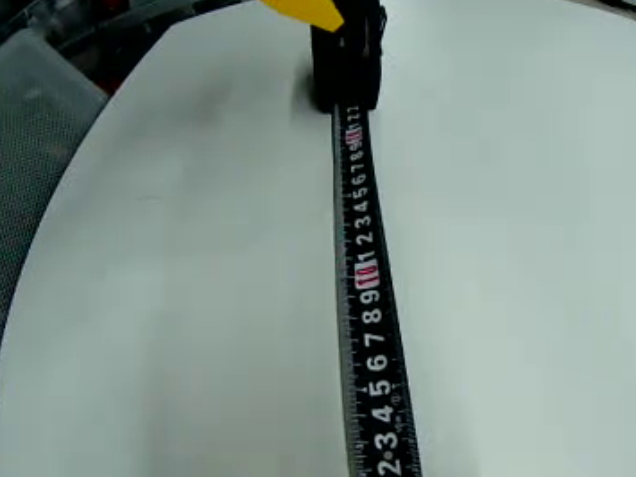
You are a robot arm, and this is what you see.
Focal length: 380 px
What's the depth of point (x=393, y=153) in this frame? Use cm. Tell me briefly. About 21.9 centimetres.
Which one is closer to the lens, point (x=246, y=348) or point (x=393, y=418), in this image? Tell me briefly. Point (x=393, y=418) is closer.
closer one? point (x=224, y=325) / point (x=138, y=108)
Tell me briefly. Point (x=224, y=325), by the look of it.
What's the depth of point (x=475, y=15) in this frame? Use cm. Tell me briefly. The depth is 36.2 centimetres.
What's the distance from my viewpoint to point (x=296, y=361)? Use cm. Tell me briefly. It's about 15.3 centimetres away.
